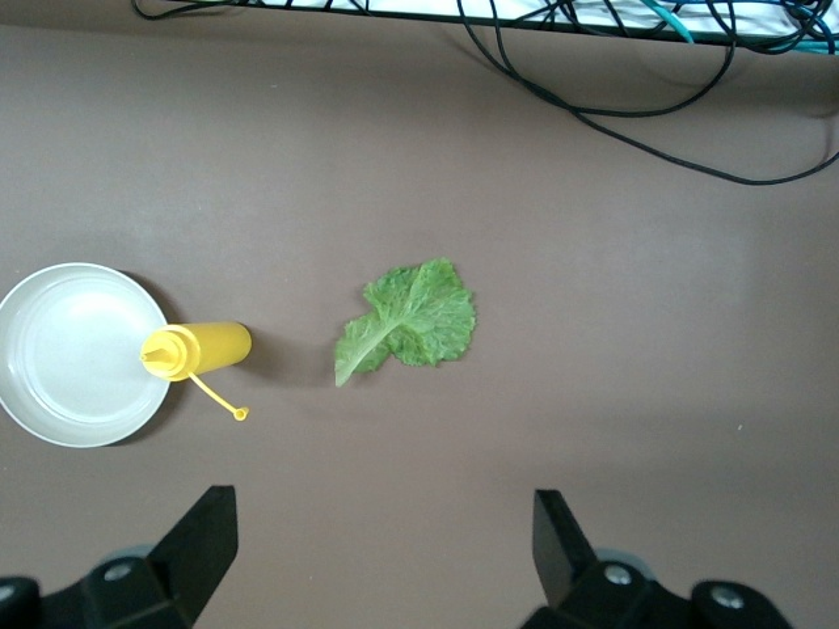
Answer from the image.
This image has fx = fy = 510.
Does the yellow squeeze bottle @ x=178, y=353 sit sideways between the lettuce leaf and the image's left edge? yes
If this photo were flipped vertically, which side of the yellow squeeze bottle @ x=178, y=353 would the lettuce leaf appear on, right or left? right
